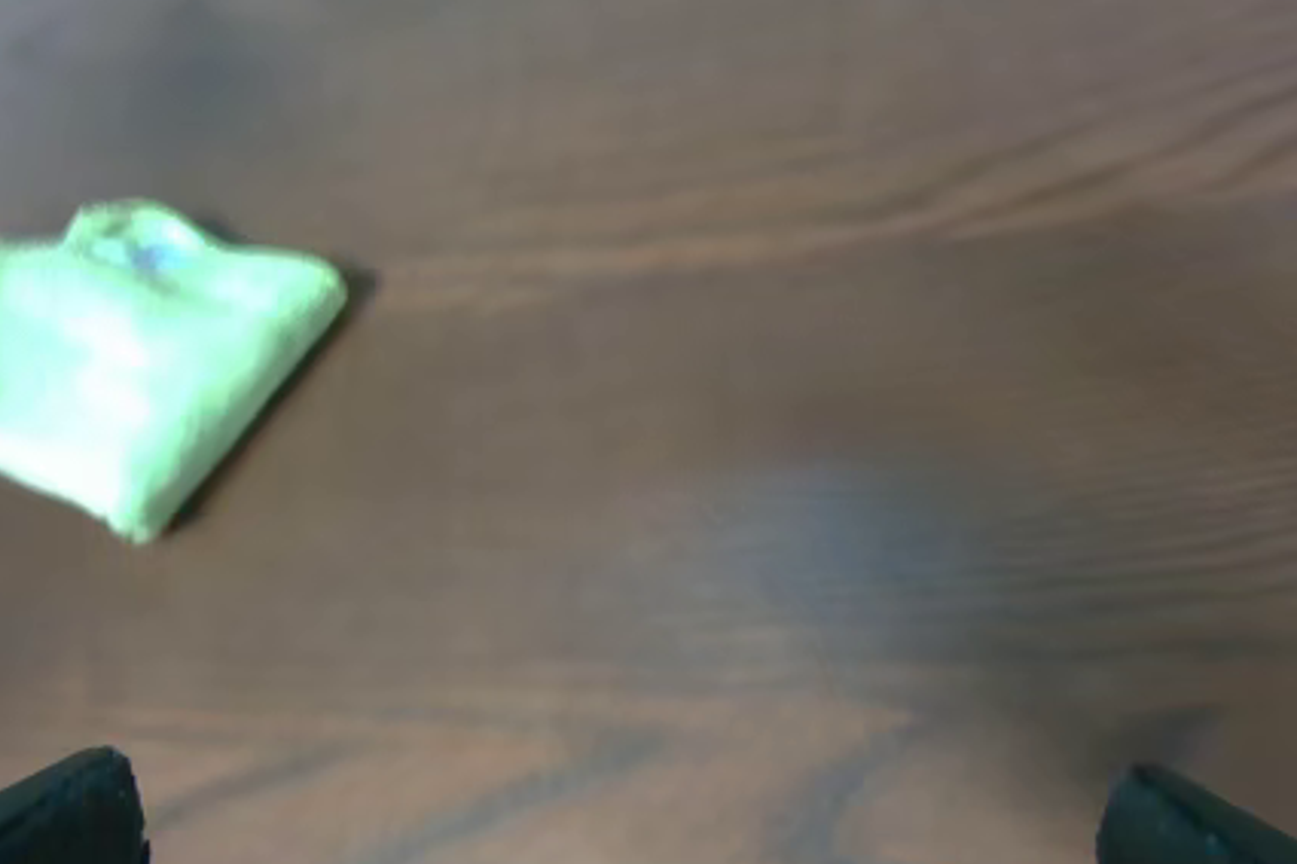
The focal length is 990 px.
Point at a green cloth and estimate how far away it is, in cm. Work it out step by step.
Pixel: (93, 383)
Edges: (15, 482), (191, 225)
Apparent size = sqrt((191 - 15)**2 + (482 - 225)**2) = 311 px
Real size ~ 13.0 cm
Distance = focal length * real size / apparent size = 990 * 13.0 / 311 = 41.4 cm
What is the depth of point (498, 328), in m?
0.400
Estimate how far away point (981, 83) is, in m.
0.401
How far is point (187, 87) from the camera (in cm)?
52.9
